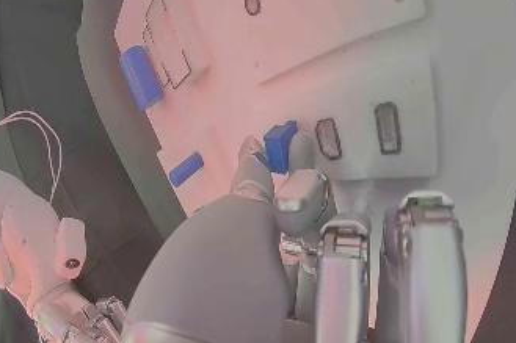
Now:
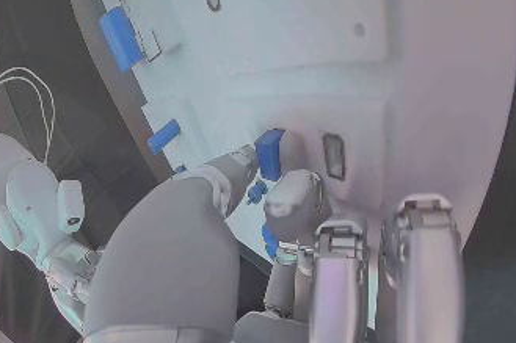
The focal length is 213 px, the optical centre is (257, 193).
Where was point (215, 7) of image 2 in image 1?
[254, 11]
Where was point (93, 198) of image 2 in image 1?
[96, 266]
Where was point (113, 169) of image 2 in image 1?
[119, 237]
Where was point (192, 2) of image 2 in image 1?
[226, 16]
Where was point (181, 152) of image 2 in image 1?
[201, 187]
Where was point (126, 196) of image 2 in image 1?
[132, 265]
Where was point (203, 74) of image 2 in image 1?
[234, 91]
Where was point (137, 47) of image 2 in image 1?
[158, 82]
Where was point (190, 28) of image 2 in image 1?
[222, 44]
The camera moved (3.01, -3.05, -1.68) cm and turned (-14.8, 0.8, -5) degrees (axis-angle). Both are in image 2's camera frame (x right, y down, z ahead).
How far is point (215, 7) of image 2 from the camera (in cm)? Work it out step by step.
Match in image 1: (254, 11)
Lens distortion: too large to triangulate
Depth by eye: about 10.5 cm
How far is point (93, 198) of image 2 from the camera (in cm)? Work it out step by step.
Match in image 1: (96, 266)
Lens distortion: too large to triangulate
Depth by eye: about 92.6 cm
